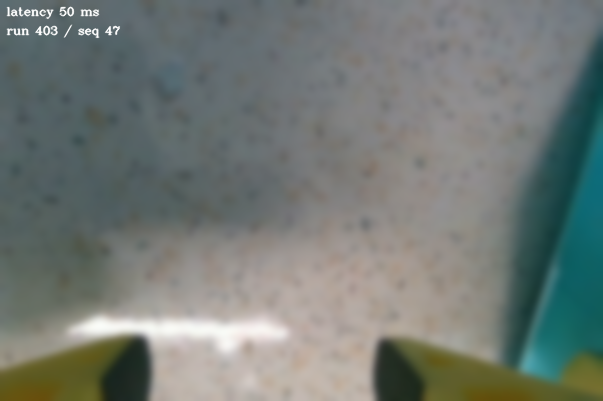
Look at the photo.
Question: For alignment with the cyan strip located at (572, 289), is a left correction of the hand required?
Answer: No

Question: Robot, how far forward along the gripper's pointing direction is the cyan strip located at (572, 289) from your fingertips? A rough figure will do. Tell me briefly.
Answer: 5 cm ahead.

